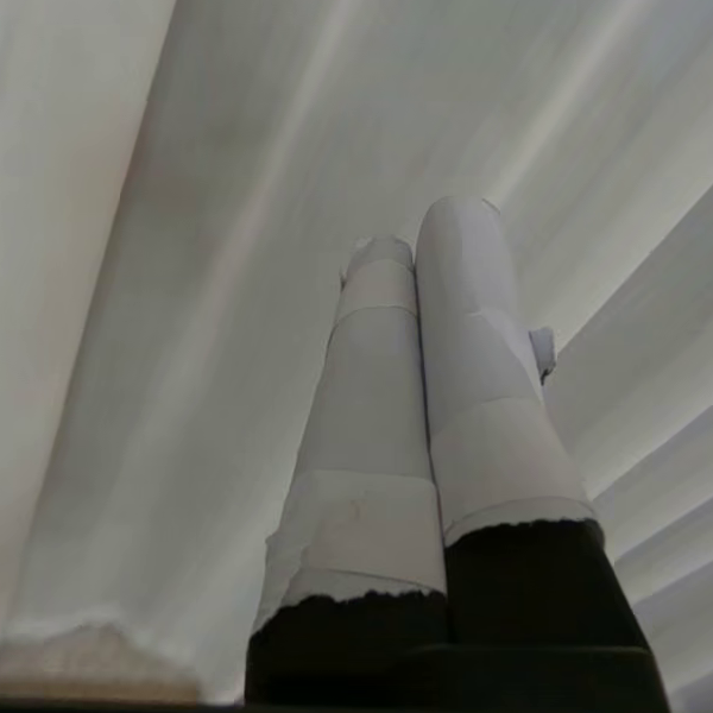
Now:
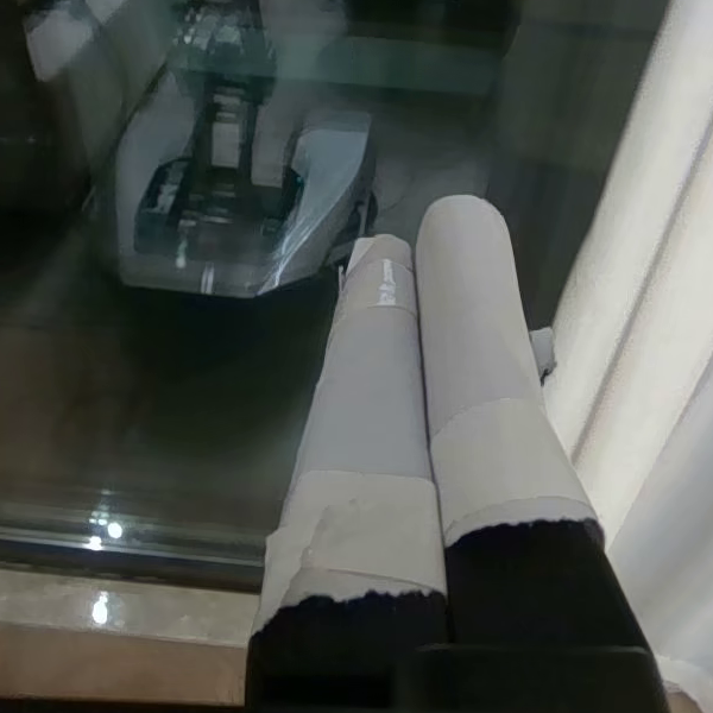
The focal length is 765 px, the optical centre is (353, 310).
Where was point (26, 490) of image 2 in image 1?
out of view
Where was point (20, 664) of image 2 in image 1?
out of view
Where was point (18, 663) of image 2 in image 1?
out of view
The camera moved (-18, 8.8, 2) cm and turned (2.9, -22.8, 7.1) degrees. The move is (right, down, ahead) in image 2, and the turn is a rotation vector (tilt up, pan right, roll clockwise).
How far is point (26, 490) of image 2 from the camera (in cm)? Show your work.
In image 1: out of view, so can't triangulate
Depth by eye ≈ 110.0 cm
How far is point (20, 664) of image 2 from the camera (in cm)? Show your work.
In image 1: out of view, so can't triangulate
Depth by eye ≈ 109.7 cm
